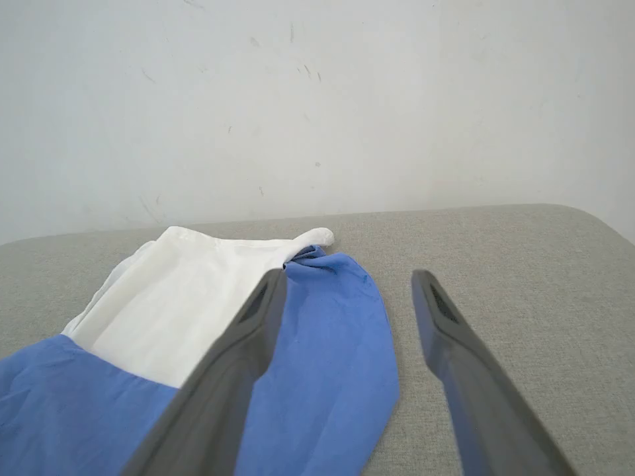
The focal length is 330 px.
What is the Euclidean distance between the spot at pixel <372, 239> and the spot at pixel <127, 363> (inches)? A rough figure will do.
It's about 12 inches.
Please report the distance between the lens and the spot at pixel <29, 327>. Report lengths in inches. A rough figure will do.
It's about 15 inches away.
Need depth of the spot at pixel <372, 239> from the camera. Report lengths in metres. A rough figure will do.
About 0.45 metres from the camera.
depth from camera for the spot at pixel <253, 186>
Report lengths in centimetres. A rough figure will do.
69 centimetres from the camera.
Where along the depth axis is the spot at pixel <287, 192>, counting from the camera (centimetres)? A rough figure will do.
Approximately 69 centimetres.
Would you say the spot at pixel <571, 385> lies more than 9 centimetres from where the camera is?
Yes
